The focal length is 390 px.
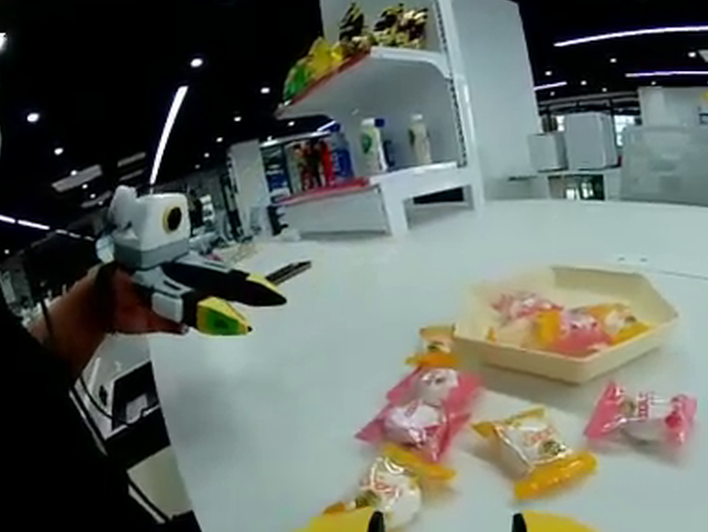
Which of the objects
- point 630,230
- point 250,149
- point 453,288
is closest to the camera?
point 453,288

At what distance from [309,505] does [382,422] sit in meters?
0.08

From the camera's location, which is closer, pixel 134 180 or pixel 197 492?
pixel 197 492

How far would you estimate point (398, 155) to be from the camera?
4.262 feet

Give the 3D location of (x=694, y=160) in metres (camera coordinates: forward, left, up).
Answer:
(0.981, -1.199, 0.465)

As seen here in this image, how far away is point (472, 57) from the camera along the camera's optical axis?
8.848 ft

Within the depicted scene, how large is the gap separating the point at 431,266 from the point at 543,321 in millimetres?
368

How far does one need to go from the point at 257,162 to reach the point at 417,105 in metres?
6.65

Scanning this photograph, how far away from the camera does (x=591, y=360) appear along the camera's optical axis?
22.0 cm

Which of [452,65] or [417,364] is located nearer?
[417,364]

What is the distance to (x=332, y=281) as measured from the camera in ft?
2.35

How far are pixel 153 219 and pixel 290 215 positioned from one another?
1228 mm

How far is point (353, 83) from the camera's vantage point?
119.6cm

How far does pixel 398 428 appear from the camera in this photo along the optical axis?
0.23 m

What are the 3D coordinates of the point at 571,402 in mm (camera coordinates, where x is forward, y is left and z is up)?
(225, -149, -93)

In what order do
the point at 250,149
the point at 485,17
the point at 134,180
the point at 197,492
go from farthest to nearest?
the point at 250,149
the point at 134,180
the point at 485,17
the point at 197,492

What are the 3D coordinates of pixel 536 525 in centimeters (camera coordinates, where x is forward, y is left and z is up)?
(7.4, -4.4, -6.6)

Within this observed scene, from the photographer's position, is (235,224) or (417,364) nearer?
(417,364)

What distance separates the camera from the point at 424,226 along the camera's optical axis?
107.3 centimetres

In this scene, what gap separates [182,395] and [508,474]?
37.6 cm

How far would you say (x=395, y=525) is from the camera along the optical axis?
16.6 cm

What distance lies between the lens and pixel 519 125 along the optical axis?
301.1cm

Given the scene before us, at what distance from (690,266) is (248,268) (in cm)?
108.5
